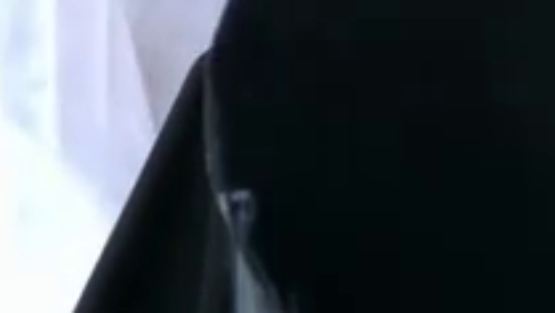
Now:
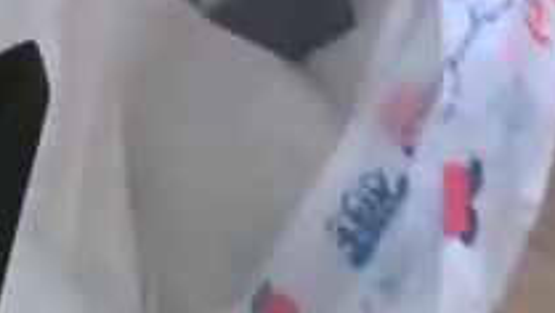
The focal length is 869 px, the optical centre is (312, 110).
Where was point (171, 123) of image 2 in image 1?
[163, 17]
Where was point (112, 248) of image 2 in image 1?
[123, 132]
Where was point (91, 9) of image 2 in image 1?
out of view
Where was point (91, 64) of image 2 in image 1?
out of view
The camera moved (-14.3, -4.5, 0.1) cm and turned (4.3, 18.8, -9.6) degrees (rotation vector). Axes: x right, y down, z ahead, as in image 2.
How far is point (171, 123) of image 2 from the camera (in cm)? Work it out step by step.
Match in image 1: (163, 17)
Lens distortion: small
Without the rotation = (163, 17) rotated by (-4.3, -18.8, 9.6) degrees = (-142, 24)
Parallax in x = -142 - 171 = -313 px
Pixels from centre = -142 - 312 = -454 px
Depth = (focal length * move right - pixels from centre * move ahead) / parallax = (869 * (-14.3) - (-454) * 0.1) / (-313) = (-12426.7 - (-45.4)) / (-313) = -12381.3 / (-313) = 39.6 cm
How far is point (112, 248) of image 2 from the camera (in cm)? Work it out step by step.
Match in image 1: (123, 132)
Lens distortion: small
Without the rotation = (123, 132) rotated by (-4.3, -18.8, 9.6) degrees = (-219, 143)
Parallax in x = -219 - 112 = -331 px
Pixels from centre = -219 - 312 = -531 px
Depth = (focal length * move right - pixels from centre * move ahead) / parallax = (869 * (-14.3) - (-531) * 0.1) / (-331) = (-12426.7 - (-53.1)) / (-331) = -12373.6 / (-331) = 37.4 cm
